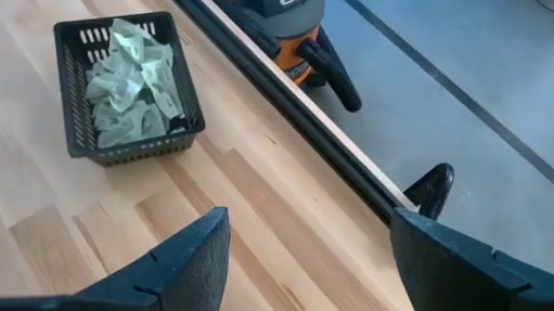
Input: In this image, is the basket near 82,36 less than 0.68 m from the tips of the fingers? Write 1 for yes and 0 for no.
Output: 1
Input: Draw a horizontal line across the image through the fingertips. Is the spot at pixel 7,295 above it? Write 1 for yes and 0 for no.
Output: 0
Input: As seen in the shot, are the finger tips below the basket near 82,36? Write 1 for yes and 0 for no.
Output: 1
